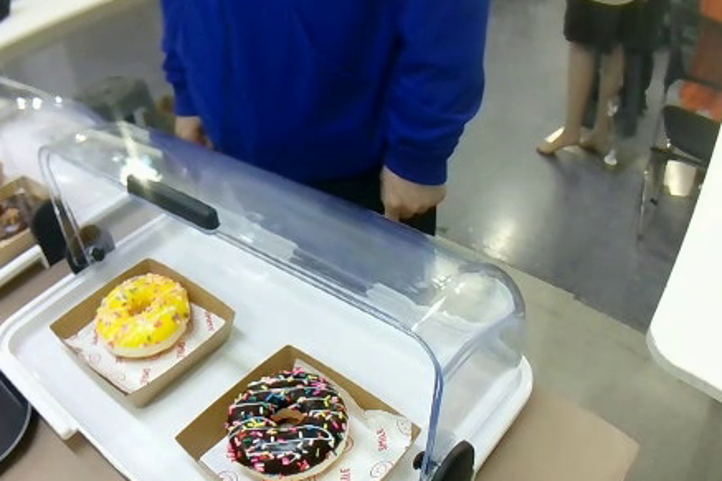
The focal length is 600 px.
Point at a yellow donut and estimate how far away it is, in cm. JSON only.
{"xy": [142, 314], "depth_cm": 54.8}
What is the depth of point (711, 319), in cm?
51.7
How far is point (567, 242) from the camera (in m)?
2.03
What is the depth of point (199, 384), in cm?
52.7
